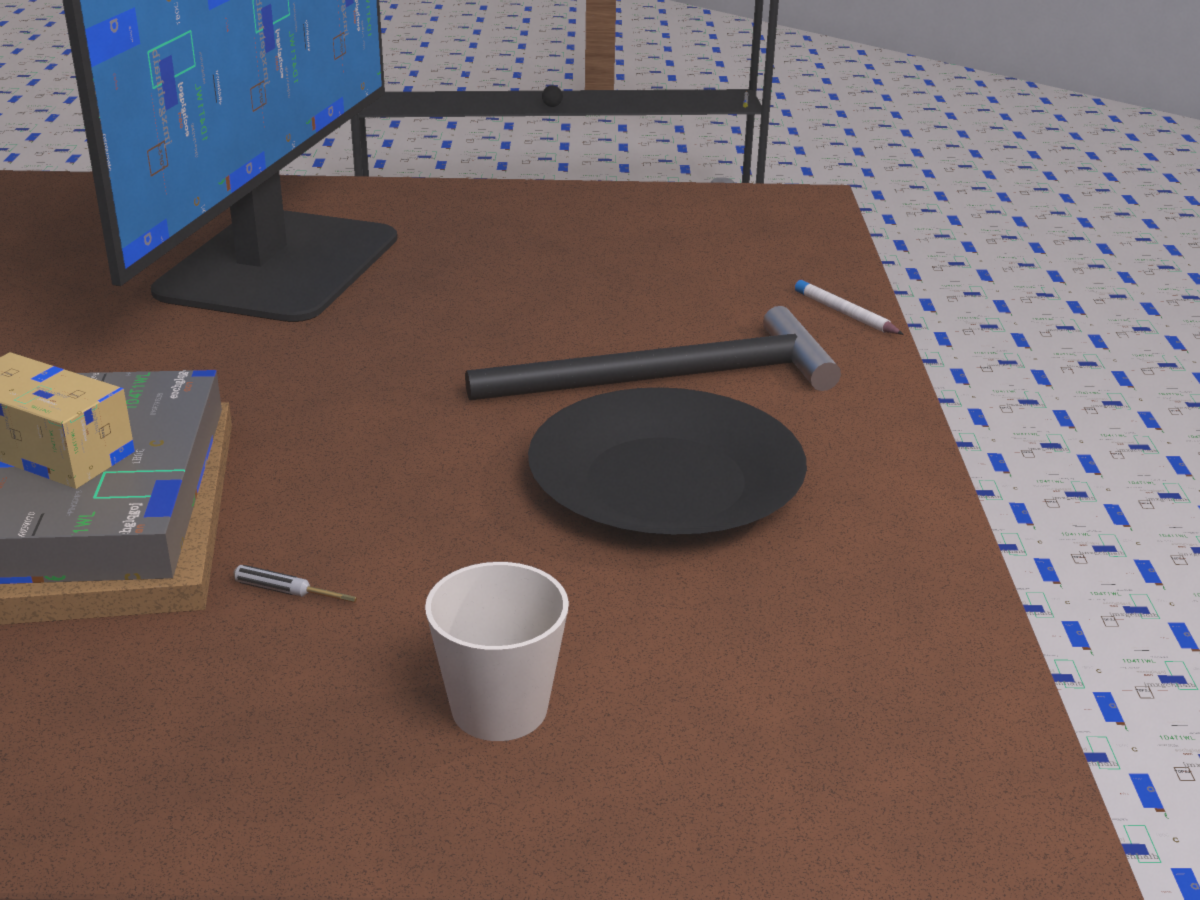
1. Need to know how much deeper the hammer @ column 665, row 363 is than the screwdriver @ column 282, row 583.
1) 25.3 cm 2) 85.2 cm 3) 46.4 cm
1
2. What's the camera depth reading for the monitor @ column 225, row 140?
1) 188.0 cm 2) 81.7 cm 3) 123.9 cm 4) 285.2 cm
3
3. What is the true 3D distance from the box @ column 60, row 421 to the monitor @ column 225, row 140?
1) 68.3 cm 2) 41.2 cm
2
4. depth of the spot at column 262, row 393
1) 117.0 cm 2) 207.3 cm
1
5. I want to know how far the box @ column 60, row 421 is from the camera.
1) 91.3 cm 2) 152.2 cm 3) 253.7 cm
1
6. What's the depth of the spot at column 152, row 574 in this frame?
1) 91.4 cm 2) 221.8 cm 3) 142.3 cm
1
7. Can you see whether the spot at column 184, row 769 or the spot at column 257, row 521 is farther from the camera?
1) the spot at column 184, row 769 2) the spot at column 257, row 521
2
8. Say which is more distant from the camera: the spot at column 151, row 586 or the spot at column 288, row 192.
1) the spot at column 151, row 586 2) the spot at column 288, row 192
2
